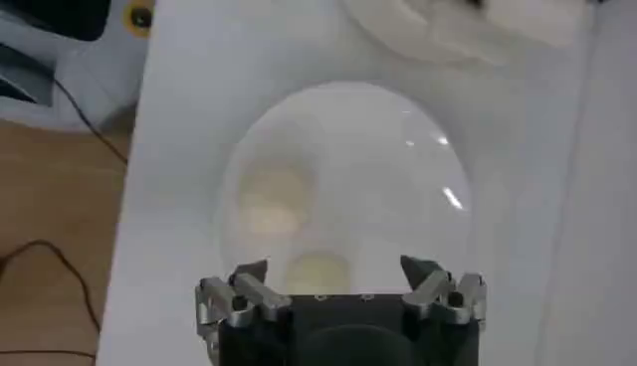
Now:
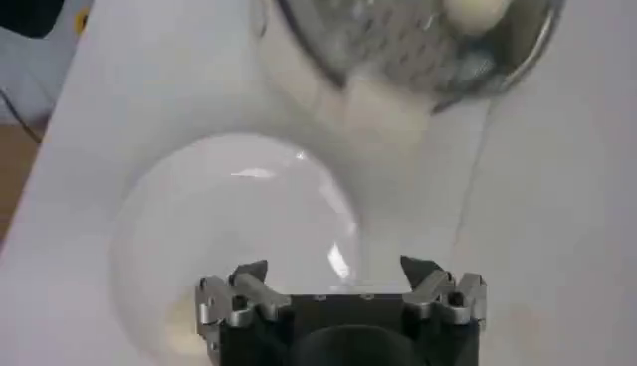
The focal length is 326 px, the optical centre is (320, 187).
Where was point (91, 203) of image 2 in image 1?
[191, 177]
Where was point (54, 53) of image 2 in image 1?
[109, 53]
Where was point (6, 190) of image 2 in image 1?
[85, 196]
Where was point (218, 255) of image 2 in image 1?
[323, 218]
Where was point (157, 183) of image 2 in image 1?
[255, 147]
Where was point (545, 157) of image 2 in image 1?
out of view
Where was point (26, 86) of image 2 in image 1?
[90, 90]
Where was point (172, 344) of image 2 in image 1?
hidden
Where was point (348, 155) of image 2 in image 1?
[444, 96]
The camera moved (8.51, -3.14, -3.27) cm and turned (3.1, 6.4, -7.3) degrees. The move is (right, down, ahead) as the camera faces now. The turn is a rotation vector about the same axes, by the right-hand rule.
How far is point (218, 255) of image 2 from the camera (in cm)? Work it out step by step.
In image 1: (323, 218)
Lens distortion: small
With the camera's turn undone = (323, 218) rotated by (-3.1, -6.4, 7.3) degrees = (281, 234)
Parallax in x = 281 − 218 = 63 px
Pixels from centre = 281 − 320 = -39 px
Depth = (focal length × move right − pixels from centre × move ahead) / parallax = (326 × 8.51 − (-39) × (-3.27)) / 63 = (2774.26 − 127.53) / 63 = 2646.73 / 63 = 42.0 cm
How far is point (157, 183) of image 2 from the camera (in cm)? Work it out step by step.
In image 1: (255, 147)
Lens distortion: small
With the camera's turn undone = (255, 147) rotated by (-3.1, -6.4, 7.3) degrees = (221, 153)
Parallax in x = 221 − 157 = 64 px
Pixels from centre = 221 − 320 = -99 px
Depth = (focal length × move right − pixels from centre × move ahead) / parallax = (326 × 8.51 − (-99) × (-3.27)) / 64 = (2774.26 − 323.73) / 64 = 2450.53 / 64 = 38.3 cm
